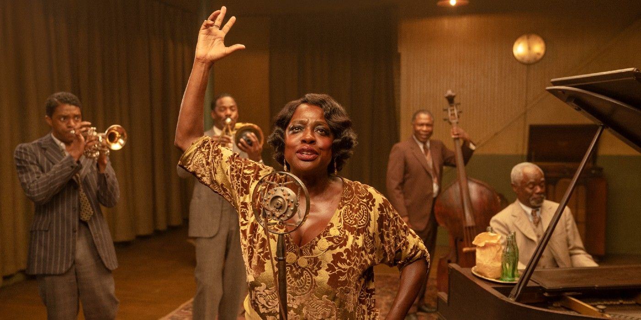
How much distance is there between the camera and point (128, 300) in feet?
15.9

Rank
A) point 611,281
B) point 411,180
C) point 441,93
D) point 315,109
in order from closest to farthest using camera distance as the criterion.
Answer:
1. point 315,109
2. point 611,281
3. point 411,180
4. point 441,93

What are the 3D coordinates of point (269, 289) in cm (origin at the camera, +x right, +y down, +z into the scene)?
(-15, 38, 160)

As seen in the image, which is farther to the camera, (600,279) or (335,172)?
(600,279)

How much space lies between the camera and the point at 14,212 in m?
5.25

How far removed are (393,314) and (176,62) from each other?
6801 mm

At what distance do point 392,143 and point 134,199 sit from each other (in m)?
3.58

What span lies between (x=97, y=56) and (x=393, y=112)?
392 centimetres

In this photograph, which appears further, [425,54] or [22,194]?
[425,54]

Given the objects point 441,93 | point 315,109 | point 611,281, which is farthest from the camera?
point 441,93

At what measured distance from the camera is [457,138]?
4598 mm

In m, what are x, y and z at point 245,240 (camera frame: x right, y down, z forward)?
(-0.23, 0.25, 1.67)

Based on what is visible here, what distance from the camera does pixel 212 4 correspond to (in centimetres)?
533

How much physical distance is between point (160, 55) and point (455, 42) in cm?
401

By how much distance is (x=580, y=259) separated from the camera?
338 cm

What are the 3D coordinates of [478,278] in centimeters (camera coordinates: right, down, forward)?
(73, 54, 252)

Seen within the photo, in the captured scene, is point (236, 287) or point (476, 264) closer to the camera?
point (476, 264)

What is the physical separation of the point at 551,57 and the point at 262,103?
4.20m

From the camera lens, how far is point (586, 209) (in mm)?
6602

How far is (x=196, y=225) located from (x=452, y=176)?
4728 millimetres

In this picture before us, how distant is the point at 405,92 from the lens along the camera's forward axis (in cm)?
765

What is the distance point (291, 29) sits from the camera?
794cm

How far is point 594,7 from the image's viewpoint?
22.8 ft
